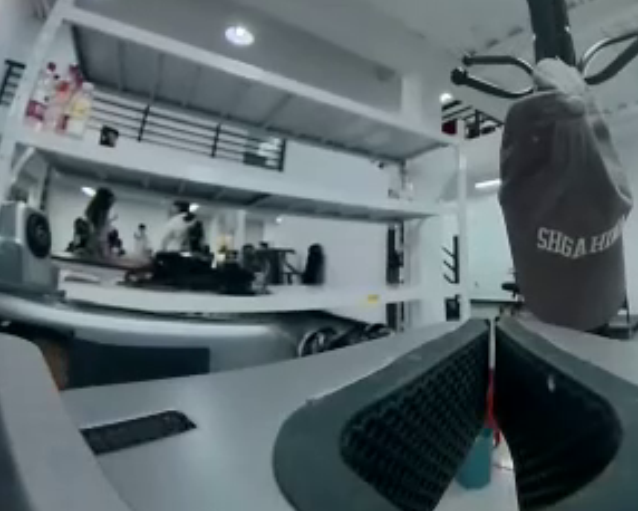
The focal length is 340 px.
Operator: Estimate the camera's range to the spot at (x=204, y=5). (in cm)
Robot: Roughly 205.3 cm from the viewpoint.
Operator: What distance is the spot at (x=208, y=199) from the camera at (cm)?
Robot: The depth is 173.1 cm.
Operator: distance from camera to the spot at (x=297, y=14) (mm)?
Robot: Depth: 1897 mm.
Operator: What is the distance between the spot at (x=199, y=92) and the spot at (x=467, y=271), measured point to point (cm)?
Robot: Roughly 158.6 cm.
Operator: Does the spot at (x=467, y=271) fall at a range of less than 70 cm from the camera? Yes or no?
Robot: no
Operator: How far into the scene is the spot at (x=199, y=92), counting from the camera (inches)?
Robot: Depth: 59.7 in.
